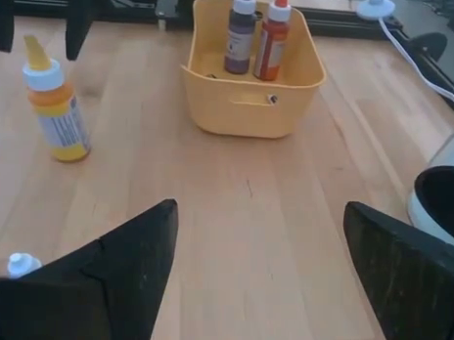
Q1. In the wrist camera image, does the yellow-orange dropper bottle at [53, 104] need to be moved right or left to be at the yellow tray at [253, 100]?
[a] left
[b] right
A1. b

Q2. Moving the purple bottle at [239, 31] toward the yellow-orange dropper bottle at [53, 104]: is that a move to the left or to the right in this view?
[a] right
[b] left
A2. b

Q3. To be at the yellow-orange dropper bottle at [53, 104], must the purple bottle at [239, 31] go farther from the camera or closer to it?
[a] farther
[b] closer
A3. b

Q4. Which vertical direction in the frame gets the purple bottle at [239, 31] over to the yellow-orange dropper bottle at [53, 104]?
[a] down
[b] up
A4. a

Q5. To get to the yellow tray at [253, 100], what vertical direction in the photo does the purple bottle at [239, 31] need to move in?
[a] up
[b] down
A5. b

